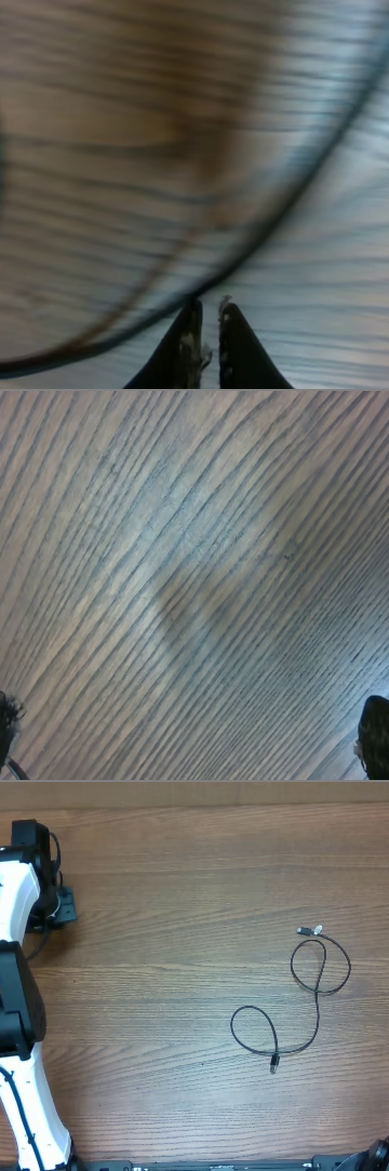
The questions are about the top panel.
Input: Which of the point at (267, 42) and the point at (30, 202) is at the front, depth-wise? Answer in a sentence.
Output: Of the point at (267, 42) and the point at (30, 202), nearest the camera position is the point at (267, 42).
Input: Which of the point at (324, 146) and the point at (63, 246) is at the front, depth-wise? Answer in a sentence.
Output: Of the point at (324, 146) and the point at (63, 246), nearest the camera position is the point at (324, 146).
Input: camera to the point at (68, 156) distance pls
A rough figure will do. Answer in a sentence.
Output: From the viewpoint of this photo, the point at (68, 156) is 0.12 m away.
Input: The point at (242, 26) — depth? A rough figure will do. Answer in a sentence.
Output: The depth of the point at (242, 26) is 0.10 m.
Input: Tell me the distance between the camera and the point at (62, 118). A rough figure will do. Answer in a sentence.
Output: From where the picture was taken, the point at (62, 118) is about 0.12 m away.
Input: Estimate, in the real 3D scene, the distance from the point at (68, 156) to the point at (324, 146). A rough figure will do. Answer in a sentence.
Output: The distance of the point at (68, 156) from the point at (324, 146) is about 0.08 m.
